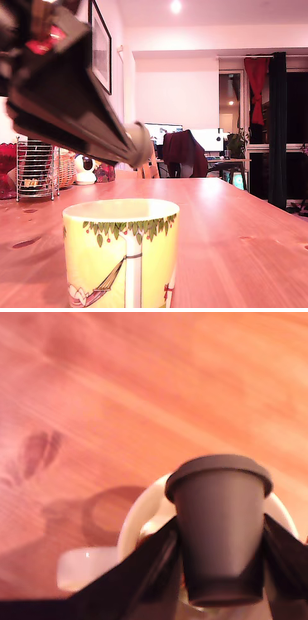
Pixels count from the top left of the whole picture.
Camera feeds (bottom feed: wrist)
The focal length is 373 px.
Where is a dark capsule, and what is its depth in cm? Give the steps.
Location: (218, 532)
Endpoints: (218, 454), (218, 606)
Span in the image = 606 - 454 = 152 px
Real span ~ 4.4 cm
Distance from the camera = focal length * real span / span in the image = 373 * 4.4 / 152 = 10.8 cm
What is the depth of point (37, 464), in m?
0.25
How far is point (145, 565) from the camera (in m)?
0.09
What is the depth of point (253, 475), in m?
0.12
